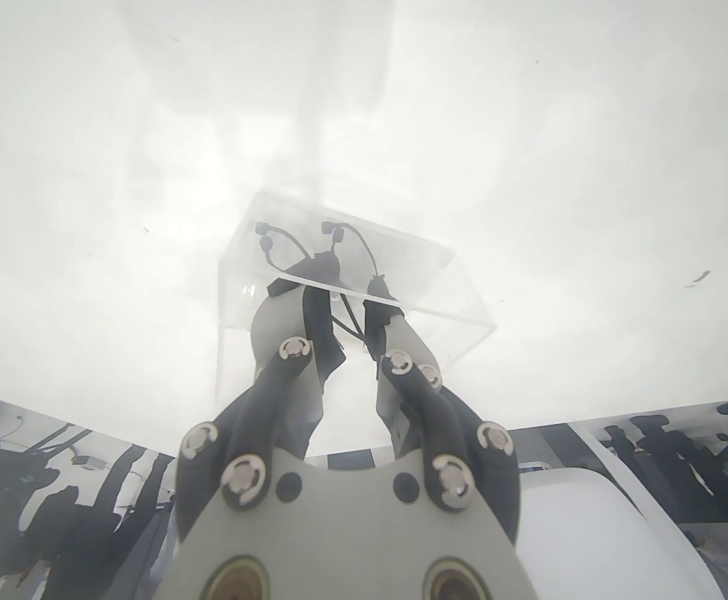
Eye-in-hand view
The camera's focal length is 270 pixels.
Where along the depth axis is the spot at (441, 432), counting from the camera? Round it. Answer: 0.07 meters.
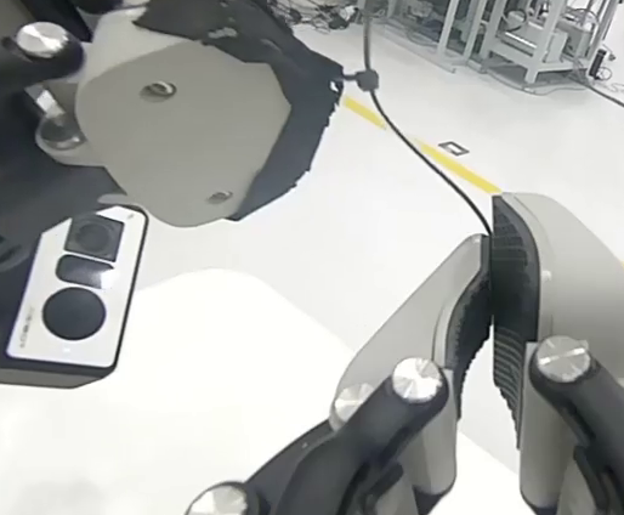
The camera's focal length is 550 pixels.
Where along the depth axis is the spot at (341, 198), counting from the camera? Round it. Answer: 2.01 meters.
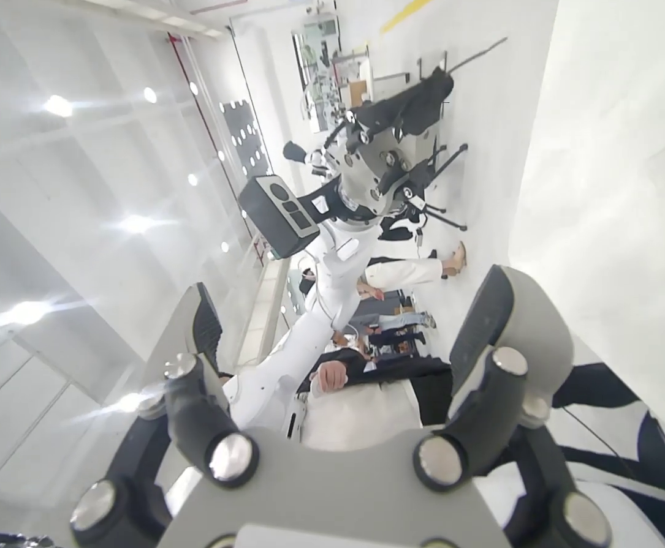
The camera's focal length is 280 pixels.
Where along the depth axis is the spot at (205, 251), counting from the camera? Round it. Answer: 5.69 meters.
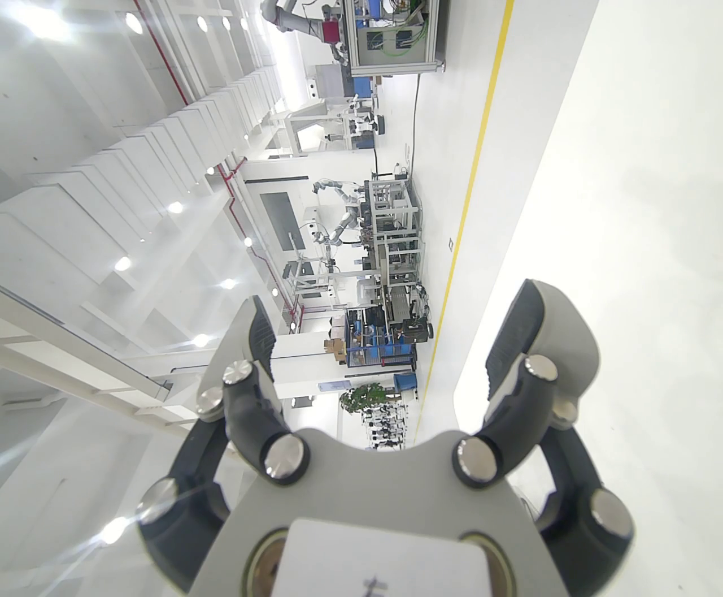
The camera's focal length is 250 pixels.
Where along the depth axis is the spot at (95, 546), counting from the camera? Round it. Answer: 3.38 meters.
